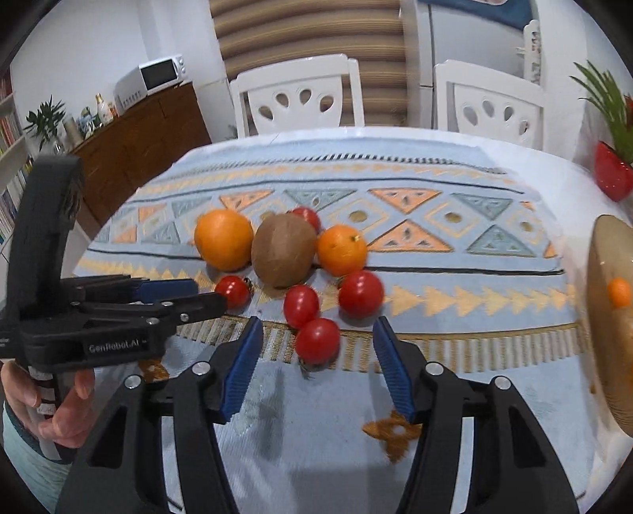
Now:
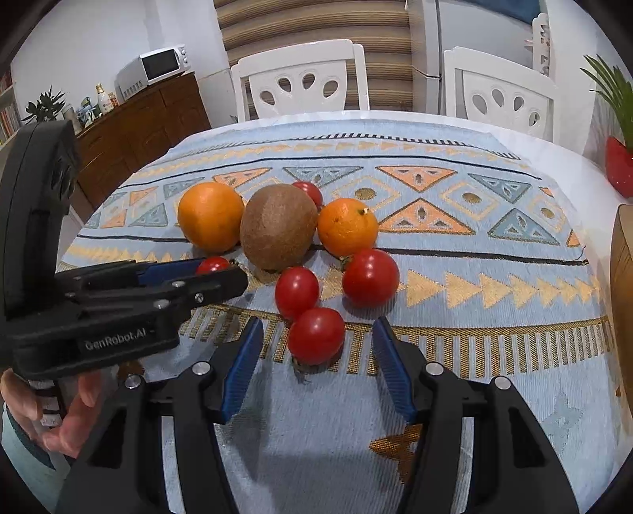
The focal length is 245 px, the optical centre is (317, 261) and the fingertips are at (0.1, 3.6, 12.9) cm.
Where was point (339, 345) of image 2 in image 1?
[336, 348]
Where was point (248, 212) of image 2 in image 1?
[258, 239]
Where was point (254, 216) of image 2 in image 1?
[264, 243]
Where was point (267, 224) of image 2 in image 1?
[275, 250]
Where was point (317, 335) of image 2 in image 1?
[318, 340]
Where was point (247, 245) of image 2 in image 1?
[259, 267]
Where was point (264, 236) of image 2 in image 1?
[273, 260]
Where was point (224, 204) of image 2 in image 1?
[236, 230]
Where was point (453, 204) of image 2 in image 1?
[436, 224]
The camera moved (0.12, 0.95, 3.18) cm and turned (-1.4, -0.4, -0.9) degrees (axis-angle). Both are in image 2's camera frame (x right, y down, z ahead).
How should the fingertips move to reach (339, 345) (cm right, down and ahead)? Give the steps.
In image 1: (336, 348)
Lens distortion: small
Without the rotation = (336, 348) rotated by (1.4, 0.4, 0.9) degrees = (336, 342)
Shift in x = 336 - 339 = -3 px, too small to triangulate
Estimated depth ≈ 11.6 cm
Right of the camera ≈ 1.1 cm
Down from the camera ≈ 4.2 cm
Offset = (right, down, depth) - fingertips = (1.1, 4.2, 11.6) - (0.1, 3.6, 12.9) = (1.0, 0.6, -1.3) cm
Between the fingers? yes
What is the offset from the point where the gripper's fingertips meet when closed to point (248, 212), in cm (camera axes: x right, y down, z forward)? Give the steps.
In image 1: (258, 239)
Lens distortion: too large to triangulate
Estimated depth ≈ 15.5 cm
Right of the camera ≈ -4.6 cm
Down from the camera ≈ -3.2 cm
Offset = (right, down, depth) - fingertips = (-4.6, -3.2, 15.5) - (0.1, 3.6, 12.9) = (-4.7, -6.8, 2.6) cm
Between the fingers? no
